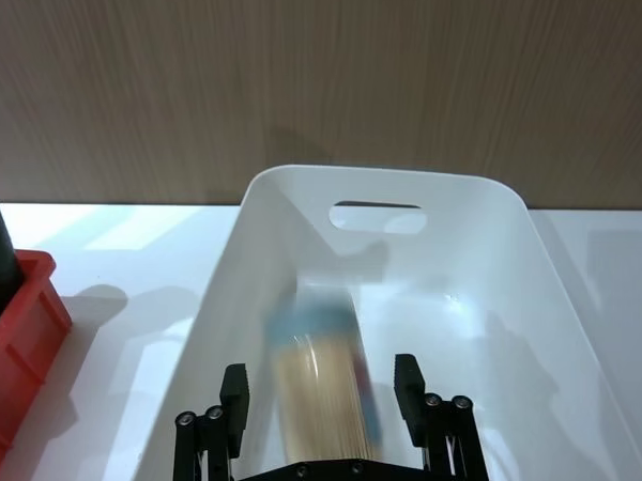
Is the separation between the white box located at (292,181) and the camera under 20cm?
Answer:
no
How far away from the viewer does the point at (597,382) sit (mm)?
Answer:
From the lens, the point at (597,382) is about 200mm away.
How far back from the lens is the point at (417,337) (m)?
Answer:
The camera sees the point at (417,337) at a depth of 0.349m.
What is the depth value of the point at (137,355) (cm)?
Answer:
The camera sees the point at (137,355) at a depth of 33.4cm.
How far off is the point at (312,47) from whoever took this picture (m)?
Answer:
Measured from the camera, the point at (312,47) is 0.373m away.
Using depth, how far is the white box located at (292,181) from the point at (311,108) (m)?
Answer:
From the white box located at (292,181) to the point at (311,108) it is 0.116m.
